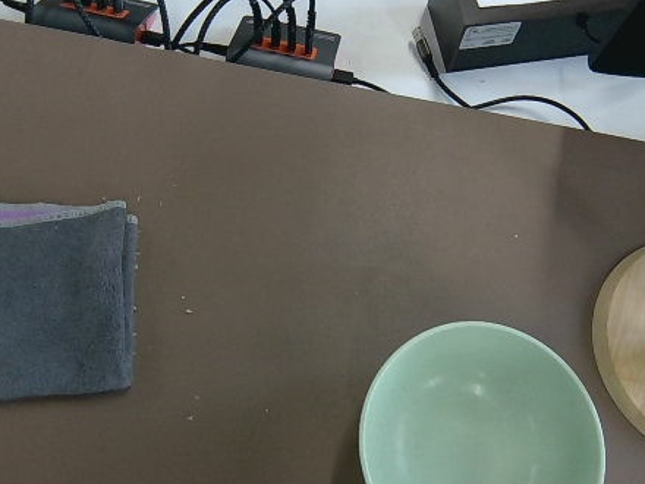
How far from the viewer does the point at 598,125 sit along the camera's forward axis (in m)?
0.620

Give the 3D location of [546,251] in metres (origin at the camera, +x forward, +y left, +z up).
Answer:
(0.465, -0.154, -0.007)

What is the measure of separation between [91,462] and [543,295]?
306mm

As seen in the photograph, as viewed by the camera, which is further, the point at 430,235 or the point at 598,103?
the point at 598,103

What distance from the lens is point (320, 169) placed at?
1.572ft

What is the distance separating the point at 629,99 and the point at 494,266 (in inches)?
11.25

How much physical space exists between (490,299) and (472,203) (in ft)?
0.232

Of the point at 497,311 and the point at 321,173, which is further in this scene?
the point at 321,173

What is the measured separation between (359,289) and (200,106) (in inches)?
6.98

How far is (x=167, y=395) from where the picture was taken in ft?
1.375

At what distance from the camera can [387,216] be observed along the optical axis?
0.469 meters

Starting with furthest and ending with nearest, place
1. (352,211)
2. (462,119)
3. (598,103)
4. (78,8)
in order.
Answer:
(598,103) → (78,8) → (462,119) → (352,211)

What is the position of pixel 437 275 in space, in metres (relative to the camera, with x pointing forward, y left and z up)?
(0.455, -0.077, -0.022)

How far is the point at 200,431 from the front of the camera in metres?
0.412

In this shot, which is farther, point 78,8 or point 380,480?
point 78,8

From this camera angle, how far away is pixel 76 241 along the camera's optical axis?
441 mm

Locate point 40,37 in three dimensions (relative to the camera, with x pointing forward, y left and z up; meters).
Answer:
(0.506, 0.208, 0.151)

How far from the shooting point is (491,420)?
1.340 ft

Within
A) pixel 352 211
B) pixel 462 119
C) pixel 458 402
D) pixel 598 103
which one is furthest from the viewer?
pixel 598 103

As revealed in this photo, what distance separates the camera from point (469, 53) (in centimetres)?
61.0

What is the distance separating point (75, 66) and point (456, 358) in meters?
0.340

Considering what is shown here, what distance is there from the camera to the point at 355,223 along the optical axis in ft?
1.528
